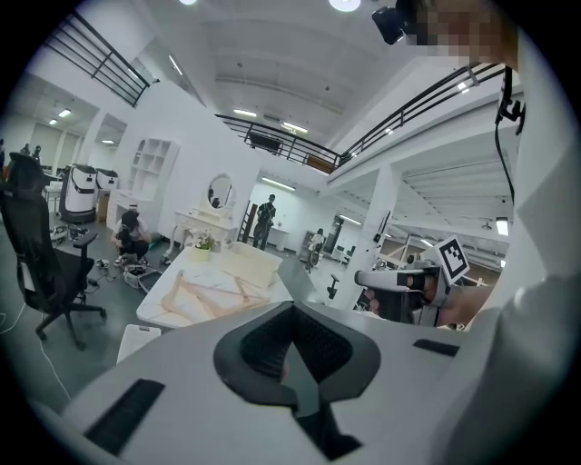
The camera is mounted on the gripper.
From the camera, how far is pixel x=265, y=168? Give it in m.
3.734 meters from the camera.
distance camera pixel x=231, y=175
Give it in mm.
Estimated at 2252 millimeters.
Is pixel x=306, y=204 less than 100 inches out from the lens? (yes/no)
no
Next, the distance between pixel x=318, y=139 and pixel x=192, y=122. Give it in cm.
578.2 centimeters
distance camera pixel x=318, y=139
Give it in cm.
I'd say 595.7 centimeters.
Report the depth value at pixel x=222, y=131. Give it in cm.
Approximately 208.4 centimeters.
